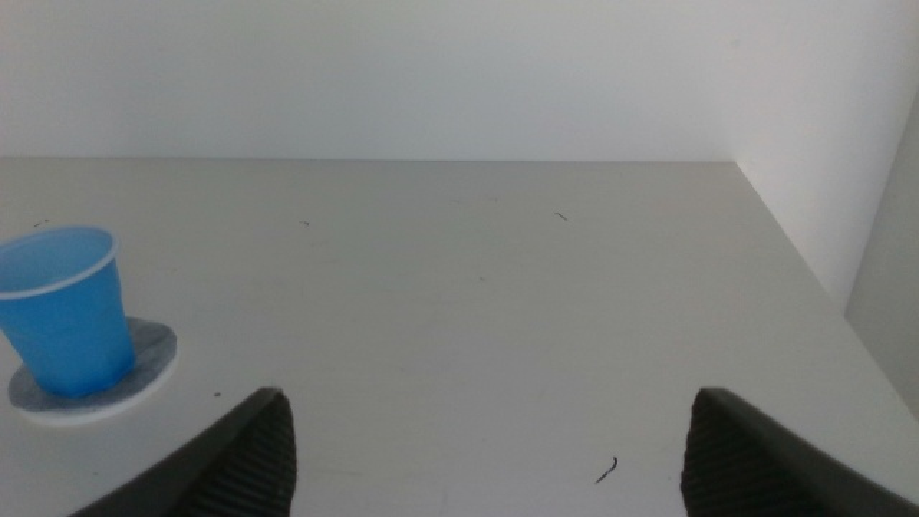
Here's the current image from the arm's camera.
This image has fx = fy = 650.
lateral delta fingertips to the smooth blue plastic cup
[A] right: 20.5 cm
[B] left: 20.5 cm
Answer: [B]
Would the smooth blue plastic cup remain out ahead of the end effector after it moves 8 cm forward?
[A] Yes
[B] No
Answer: [A]
